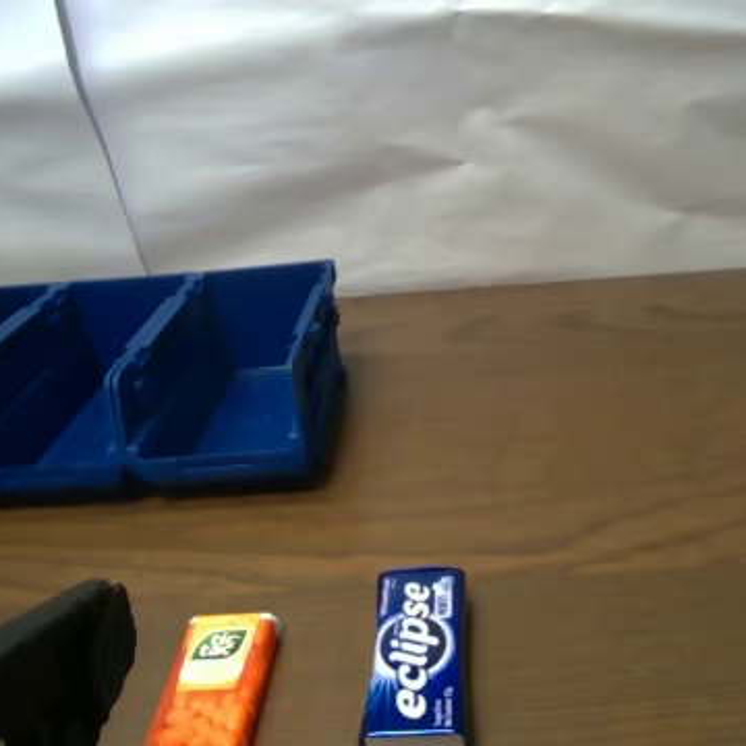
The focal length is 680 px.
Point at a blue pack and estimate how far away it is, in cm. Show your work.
Pixel: (419, 672)
Opposite edges: (374, 656), (465, 656)
Size in pixels = 465 - 374 = 91 px
True size: about 3.6 cm
Depth = focal length * true size / size in pixels = 680 * 3.6 / 91 = 26.9 cm
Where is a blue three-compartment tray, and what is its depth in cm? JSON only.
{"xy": [88, 386], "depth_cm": 48.6}
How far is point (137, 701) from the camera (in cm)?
27.9
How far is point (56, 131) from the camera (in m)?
0.522
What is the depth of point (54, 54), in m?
0.491
